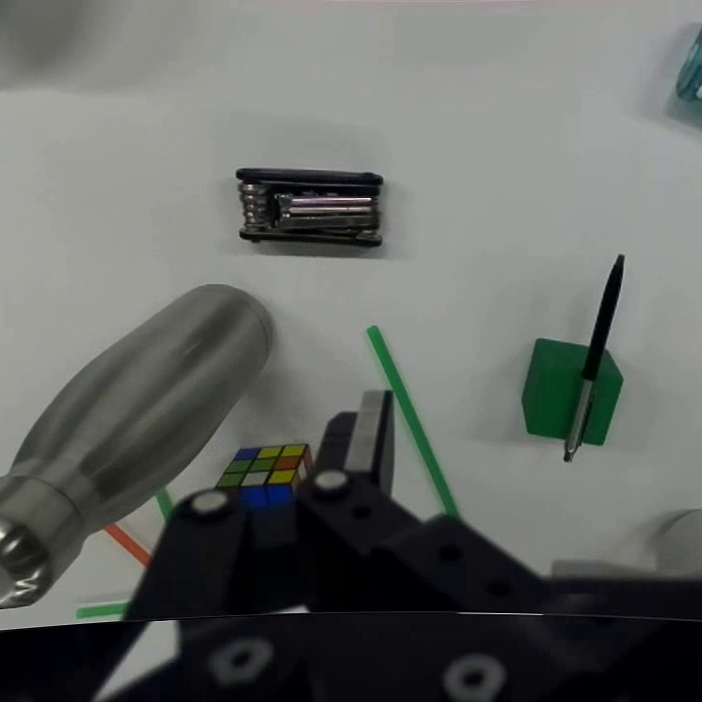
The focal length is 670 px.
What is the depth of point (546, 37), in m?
0.389
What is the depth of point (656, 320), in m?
0.446
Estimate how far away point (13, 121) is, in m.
0.420
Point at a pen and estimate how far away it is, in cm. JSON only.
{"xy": [616, 274], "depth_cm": 38.0}
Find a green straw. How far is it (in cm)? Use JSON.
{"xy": [373, 330], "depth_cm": 45.6}
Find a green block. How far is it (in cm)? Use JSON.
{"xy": [551, 388], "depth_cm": 41.3}
